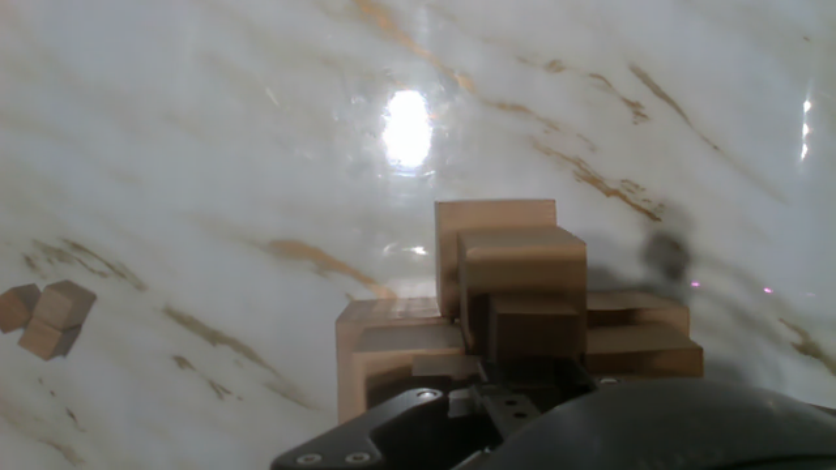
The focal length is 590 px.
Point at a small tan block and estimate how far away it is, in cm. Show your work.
Position in the image: (18, 299)
Opposite edges: (20, 286), (20, 327)
Span in the image = 327 − 286 = 41 px
True span ≈ 2.3 cm
Distance from the camera = focal length × true span ÷ span in the image = 590 × 2.3 ÷ 41 = 33.1 cm
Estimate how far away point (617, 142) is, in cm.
34.8
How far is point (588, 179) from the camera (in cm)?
35.0
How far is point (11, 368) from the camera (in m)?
0.358
